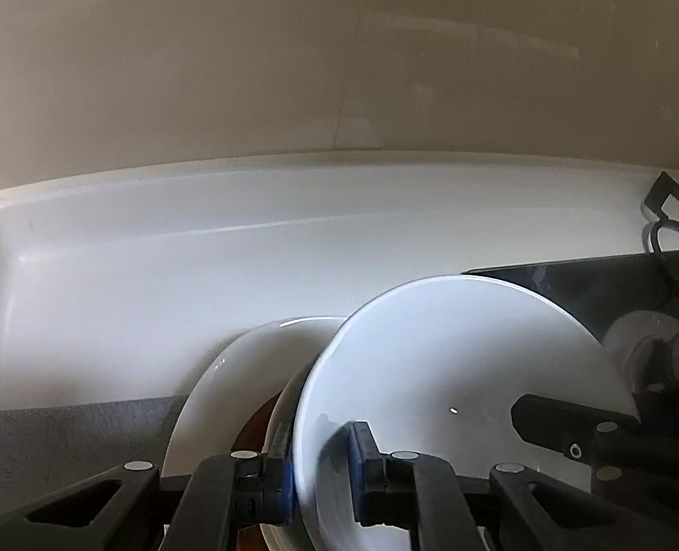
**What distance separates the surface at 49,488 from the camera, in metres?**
0.210 metres

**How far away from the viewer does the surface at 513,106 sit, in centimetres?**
38.3 centimetres

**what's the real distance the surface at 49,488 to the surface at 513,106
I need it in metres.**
0.440 metres

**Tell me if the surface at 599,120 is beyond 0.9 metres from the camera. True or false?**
false

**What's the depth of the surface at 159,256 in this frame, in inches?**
13.7 inches

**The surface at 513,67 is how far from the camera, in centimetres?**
35.1 centimetres

